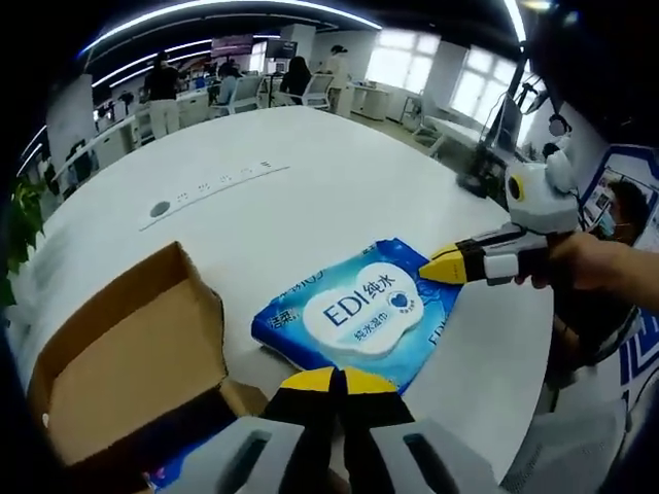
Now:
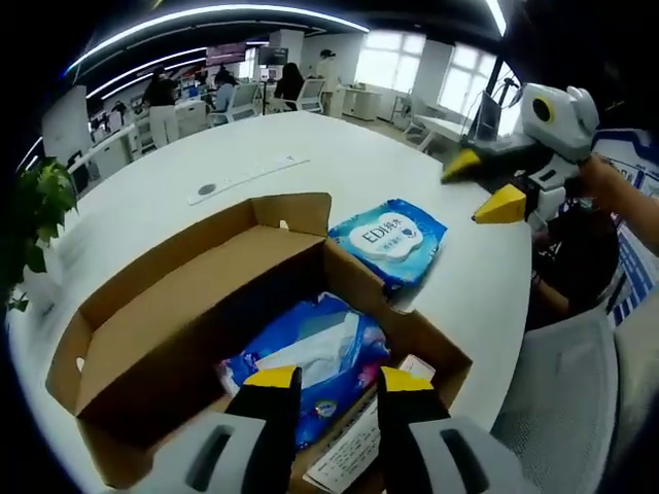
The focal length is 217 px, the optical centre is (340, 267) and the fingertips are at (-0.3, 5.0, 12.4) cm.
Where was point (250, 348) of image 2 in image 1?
[167, 469]
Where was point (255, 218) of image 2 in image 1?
[184, 268]
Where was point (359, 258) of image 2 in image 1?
[312, 358]
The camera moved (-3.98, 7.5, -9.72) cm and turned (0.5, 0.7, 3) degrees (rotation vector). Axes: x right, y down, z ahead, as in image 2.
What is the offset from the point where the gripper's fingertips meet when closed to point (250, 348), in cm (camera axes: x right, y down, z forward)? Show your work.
In image 1: (167, 469)
Lens distortion: too large to triangulate
Depth by eye ~ 14.4 cm
Right of the camera ~ -6.7 cm
Down from the camera ~ 6.0 cm
From the fingertips = (right, down, depth) - fingertips = (-6.7, 6.0, 14.4) - (-0.3, 5.0, 12.4) = (-6.4, 1.0, 2.0) cm
If I closed now, would that point be between the fingertips? no
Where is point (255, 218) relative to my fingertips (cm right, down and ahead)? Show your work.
In image 1: (184, 268)
Lens distortion: too large to triangulate
Depth by eye ~ 27.4 cm
Right of the camera ~ -11.5 cm
Down from the camera ~ -6.7 cm
From the fingertips = (right, down, depth) - fingertips = (-11.5, -6.7, 27.4) - (-0.3, 5.0, 12.4) = (-11.2, -11.7, 15.0) cm
If I closed now, would that point be between the fingertips? no
